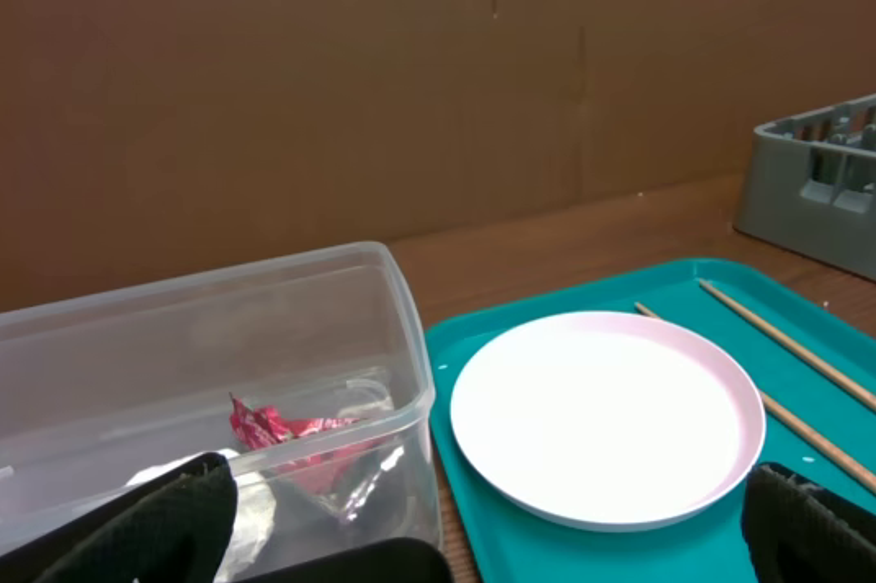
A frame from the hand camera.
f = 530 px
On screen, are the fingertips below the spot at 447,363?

yes

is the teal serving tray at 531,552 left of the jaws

no

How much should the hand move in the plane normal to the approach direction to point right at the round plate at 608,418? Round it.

8 centimeters right and 14 centimeters down

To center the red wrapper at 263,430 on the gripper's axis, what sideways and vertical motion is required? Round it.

15 centimeters left and 16 centimeters down

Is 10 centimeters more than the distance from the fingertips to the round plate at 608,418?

no

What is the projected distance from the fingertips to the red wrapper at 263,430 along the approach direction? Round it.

20 centimeters

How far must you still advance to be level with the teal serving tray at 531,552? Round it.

11 centimeters

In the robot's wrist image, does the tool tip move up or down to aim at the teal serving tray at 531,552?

down

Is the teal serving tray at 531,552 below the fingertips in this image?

yes

